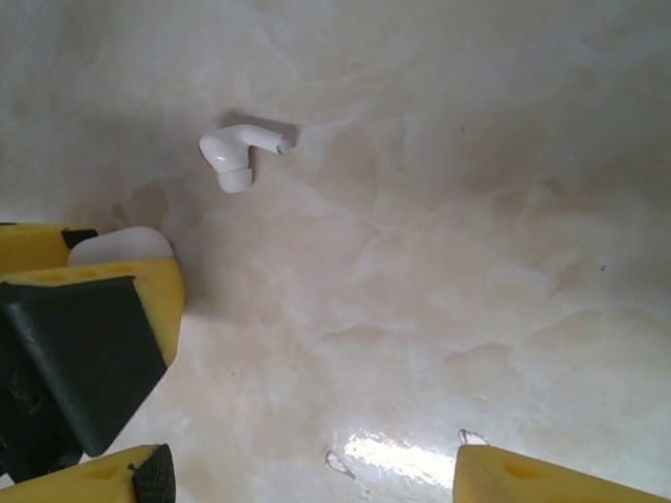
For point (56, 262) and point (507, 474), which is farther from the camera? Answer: point (56, 262)
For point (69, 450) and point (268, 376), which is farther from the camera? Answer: point (268, 376)
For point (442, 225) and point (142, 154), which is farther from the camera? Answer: point (142, 154)
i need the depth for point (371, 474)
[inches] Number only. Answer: 6.5
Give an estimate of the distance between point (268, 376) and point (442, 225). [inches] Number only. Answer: 3.4
